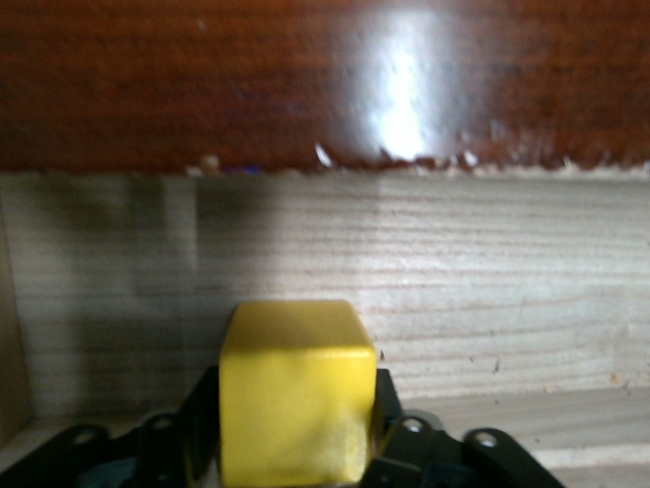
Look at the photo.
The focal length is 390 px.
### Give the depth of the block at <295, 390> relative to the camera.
Approximately 121 mm.

